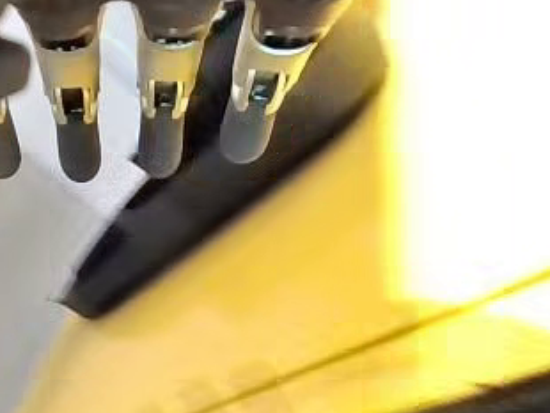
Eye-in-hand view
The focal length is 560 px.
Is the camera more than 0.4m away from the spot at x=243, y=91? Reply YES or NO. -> NO
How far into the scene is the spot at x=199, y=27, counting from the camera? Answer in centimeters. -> 13.7cm
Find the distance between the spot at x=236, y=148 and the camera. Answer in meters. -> 0.182m
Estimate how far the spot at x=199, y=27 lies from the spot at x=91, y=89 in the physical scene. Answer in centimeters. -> 4.0cm
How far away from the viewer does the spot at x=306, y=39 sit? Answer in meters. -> 0.131m
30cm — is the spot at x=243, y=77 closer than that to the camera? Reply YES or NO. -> YES
